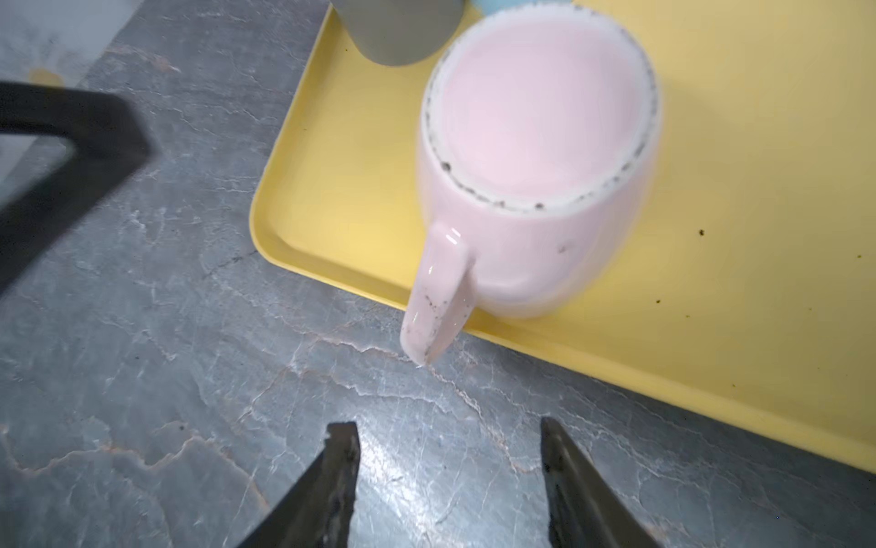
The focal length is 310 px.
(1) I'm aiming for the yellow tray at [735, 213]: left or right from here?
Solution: Right, I think.
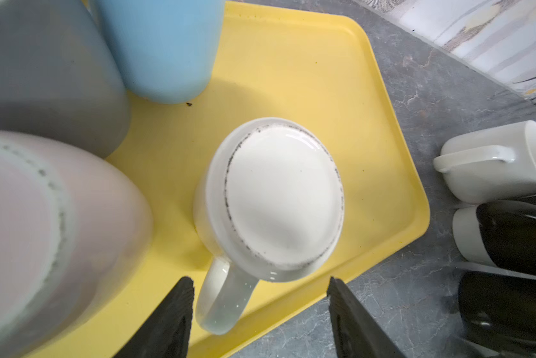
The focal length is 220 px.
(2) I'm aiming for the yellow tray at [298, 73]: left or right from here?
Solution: Right, I think.
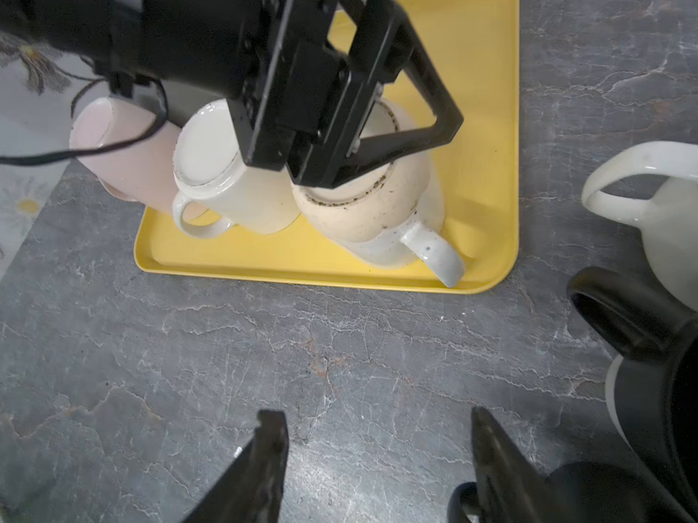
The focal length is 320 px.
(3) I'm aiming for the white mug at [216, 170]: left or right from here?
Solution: Left, I think.
